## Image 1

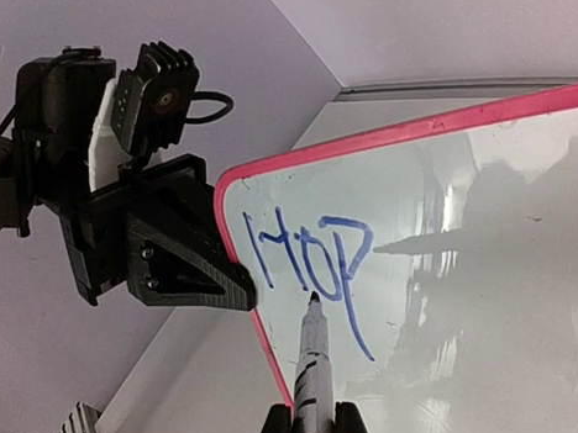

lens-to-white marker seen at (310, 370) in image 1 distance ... 4.2 inches
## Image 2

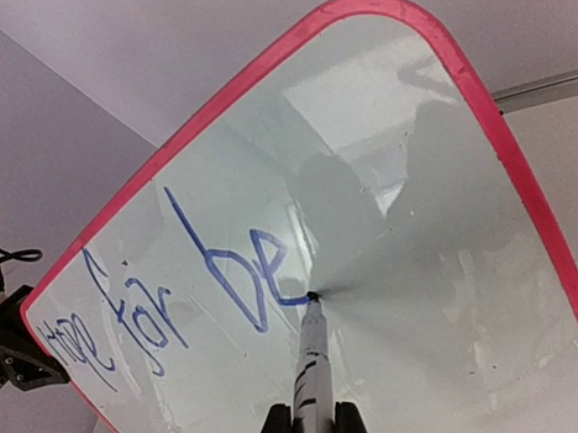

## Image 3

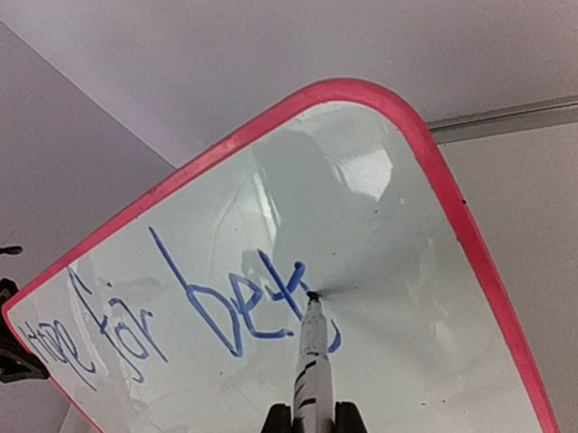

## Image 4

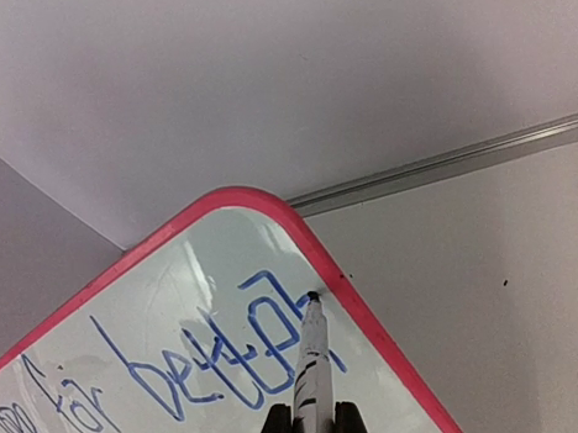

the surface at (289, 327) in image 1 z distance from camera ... 7.9 inches
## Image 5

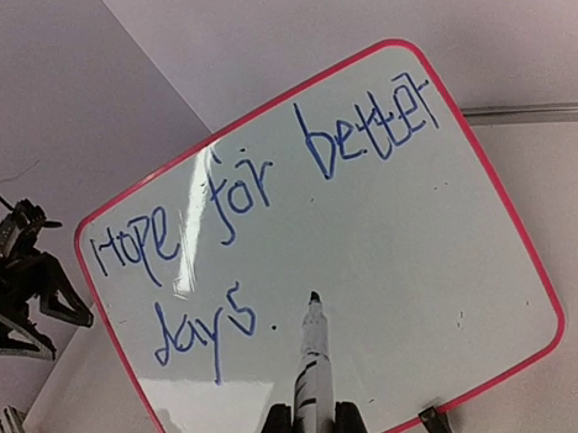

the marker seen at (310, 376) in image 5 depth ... 4.1 inches
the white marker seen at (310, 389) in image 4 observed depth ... 3.8 inches
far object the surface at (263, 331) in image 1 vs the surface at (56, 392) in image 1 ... the surface at (56, 392) in image 1
